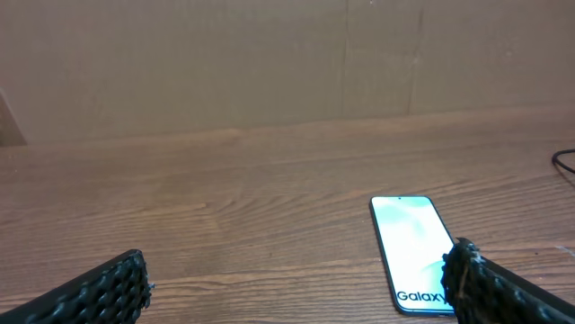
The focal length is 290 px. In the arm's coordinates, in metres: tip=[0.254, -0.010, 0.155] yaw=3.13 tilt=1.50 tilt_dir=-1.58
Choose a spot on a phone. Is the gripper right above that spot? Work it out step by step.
Phone: at (414, 238)
Spot straight below the gripper: below the image
Error right in the image: about 0.131 m
Error up in the image: about 0.165 m
Image right, in the arm's axes = (cos(yaw), sin(yaw)) = (cos(3.13), sin(3.13)) = (-1.000, 0.012)
Image up, in the arm's axes = (-sin(yaw), cos(yaw)) = (-0.012, -1.000)
Move = error right * image right + error up * image up = 0.131 * (-1.000, 0.012) + 0.165 * (-0.012, -1.000) = (-0.133, -0.163) m
Target = tip + move = (0.254, -0.010) + (-0.133, -0.163) = (0.121, -0.173) m
Length of the move = sqrt((-0.133)^2 + (-0.163)^2) = 0.210 m
Lined up (within 0.02 m)? 0.210 >= 0.02, so no
